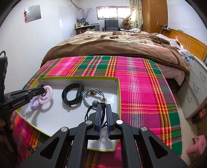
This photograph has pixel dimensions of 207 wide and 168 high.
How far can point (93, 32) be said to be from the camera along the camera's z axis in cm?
140.2

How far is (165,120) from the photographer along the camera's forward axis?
122mm

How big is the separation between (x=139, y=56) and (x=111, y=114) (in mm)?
601

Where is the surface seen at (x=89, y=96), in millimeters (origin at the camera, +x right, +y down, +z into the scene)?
(-32, 23, 186)

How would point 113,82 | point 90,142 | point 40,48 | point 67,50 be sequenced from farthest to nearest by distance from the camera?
1. point 40,48
2. point 67,50
3. point 113,82
4. point 90,142

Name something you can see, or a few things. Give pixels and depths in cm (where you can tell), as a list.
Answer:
- black wristband [72, 94]: 19.6 cm
- grey cord ring [90, 97]
- black cord necklace [89, 112]

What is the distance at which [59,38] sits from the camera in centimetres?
151.3

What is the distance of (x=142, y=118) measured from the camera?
0.138 metres

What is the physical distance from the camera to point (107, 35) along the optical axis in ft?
3.097

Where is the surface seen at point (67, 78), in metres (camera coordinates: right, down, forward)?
(-0.098, -0.022, 0.205)

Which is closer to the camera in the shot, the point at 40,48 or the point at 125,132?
the point at 125,132

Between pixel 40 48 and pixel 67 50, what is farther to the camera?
pixel 40 48

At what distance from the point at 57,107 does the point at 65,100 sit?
3.4 centimetres

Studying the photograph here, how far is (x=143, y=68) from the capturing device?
10.25 inches

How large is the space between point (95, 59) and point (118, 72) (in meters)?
0.140

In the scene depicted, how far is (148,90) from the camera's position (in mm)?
189

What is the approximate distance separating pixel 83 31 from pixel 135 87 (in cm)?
281.7

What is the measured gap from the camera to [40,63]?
3.887 ft
